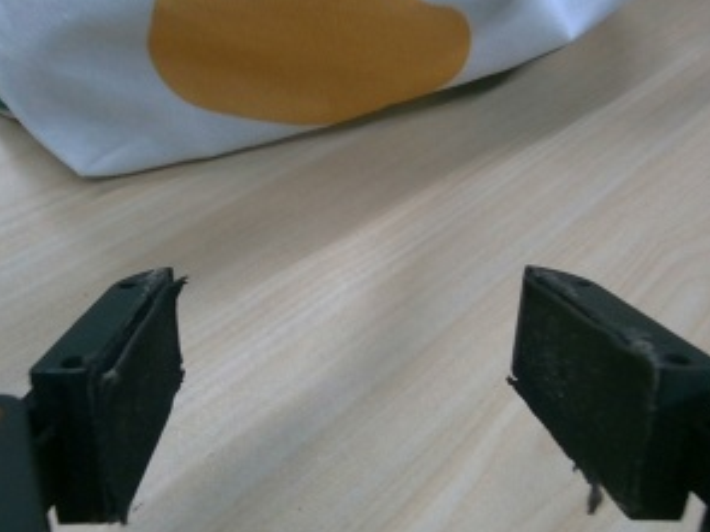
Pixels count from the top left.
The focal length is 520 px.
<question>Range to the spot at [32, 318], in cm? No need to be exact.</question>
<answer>14 centimetres.</answer>
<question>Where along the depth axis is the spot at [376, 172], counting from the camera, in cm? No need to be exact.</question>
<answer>21 centimetres.</answer>
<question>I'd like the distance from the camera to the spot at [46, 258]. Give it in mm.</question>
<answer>156 millimetres.</answer>
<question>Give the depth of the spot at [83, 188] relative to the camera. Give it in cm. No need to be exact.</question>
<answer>17 centimetres.</answer>
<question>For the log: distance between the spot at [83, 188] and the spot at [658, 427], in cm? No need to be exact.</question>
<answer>18 centimetres.</answer>
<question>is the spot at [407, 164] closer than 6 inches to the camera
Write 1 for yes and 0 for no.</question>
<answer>0</answer>
